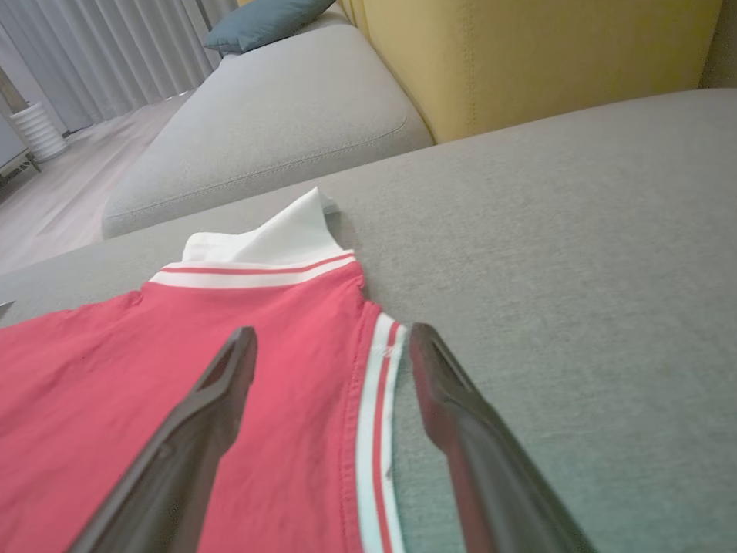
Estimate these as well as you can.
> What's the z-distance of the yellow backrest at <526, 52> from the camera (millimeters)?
Approximately 452 millimeters.
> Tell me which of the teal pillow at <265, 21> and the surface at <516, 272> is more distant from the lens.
The more distant is the teal pillow at <265, 21>.
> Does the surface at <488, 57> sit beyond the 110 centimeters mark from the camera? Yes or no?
No
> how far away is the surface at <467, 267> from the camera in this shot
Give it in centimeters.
Roughly 22.9 centimeters from the viewpoint.
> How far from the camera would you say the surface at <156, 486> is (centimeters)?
The depth is 5.6 centimeters.
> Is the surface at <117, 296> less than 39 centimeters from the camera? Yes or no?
Yes
